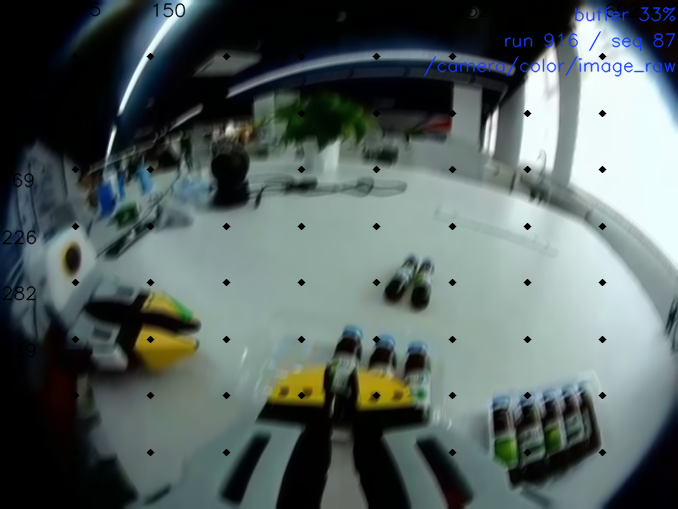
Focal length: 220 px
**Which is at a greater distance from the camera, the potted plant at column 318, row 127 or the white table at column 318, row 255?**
The potted plant.

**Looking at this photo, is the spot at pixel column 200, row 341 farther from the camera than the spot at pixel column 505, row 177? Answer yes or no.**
No.

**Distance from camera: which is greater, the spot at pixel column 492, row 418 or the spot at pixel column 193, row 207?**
The spot at pixel column 193, row 207.

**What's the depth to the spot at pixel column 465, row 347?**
165 mm.

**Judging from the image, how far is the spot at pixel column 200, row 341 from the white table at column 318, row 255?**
178 mm.

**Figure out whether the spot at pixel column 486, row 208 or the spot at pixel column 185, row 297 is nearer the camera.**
The spot at pixel column 185, row 297.

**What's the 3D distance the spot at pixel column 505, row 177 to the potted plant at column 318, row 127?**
2622 mm.

